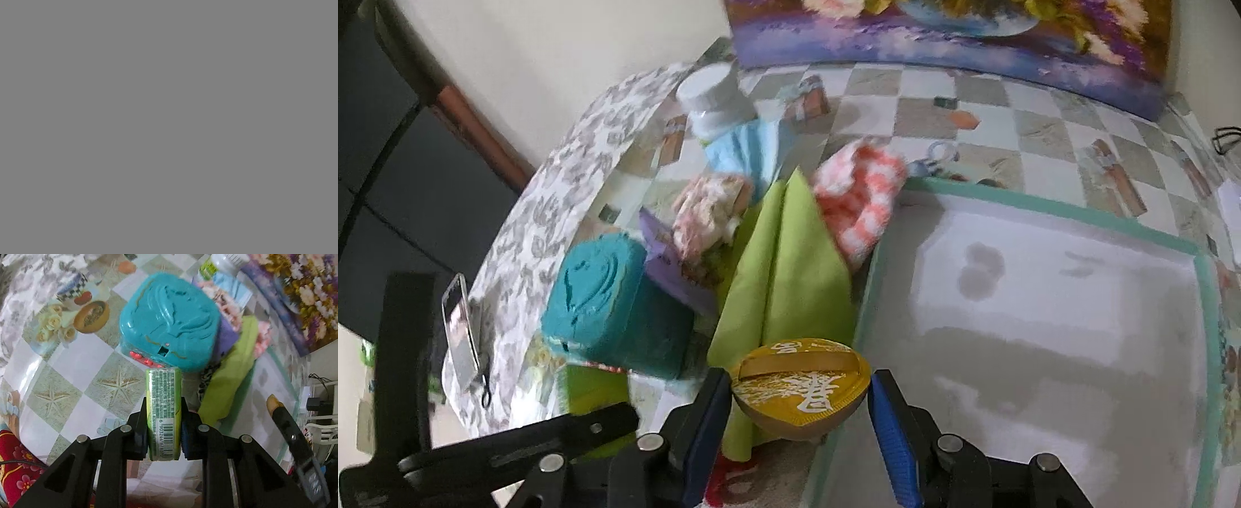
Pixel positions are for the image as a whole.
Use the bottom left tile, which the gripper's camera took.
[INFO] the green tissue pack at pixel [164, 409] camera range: 8.7 cm
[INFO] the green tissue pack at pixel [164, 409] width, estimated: 2.2 cm
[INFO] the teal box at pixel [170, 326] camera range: 10.3 cm
